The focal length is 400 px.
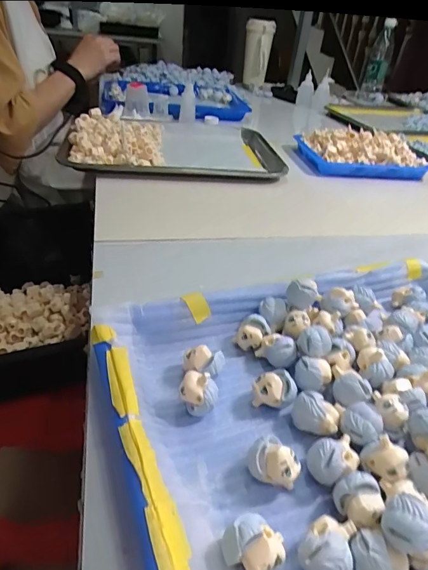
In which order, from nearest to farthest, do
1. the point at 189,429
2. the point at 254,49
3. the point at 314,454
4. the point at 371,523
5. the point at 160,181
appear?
1. the point at 371,523
2. the point at 314,454
3. the point at 189,429
4. the point at 160,181
5. the point at 254,49

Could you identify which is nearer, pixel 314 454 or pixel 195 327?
pixel 314 454

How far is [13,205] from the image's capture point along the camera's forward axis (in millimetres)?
827

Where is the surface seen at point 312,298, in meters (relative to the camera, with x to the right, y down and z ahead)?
(0.078, 0.011, 0.314)

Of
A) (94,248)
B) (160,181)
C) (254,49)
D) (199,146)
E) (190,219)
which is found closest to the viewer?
(94,248)

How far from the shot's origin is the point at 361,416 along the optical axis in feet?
0.77

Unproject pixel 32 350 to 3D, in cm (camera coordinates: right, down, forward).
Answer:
(-23.3, 8.4, 50.9)

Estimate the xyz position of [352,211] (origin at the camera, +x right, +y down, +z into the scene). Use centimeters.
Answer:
(25.9, -13.9, 74.0)

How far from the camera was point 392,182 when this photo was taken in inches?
27.54

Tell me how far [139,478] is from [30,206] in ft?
2.69

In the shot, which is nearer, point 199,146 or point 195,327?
point 195,327

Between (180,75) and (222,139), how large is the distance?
40.0 cm

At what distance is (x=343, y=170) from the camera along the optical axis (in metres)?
0.67

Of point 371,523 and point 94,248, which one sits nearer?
point 371,523

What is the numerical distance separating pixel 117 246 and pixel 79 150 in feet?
0.84

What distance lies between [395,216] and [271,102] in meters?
0.61

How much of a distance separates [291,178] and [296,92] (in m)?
0.66

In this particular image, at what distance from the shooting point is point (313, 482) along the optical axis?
0.740 ft

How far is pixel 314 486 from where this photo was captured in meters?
0.22

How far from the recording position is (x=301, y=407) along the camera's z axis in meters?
0.24

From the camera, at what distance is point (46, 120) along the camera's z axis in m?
0.80

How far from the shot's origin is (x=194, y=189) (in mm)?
603

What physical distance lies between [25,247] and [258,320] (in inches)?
30.21
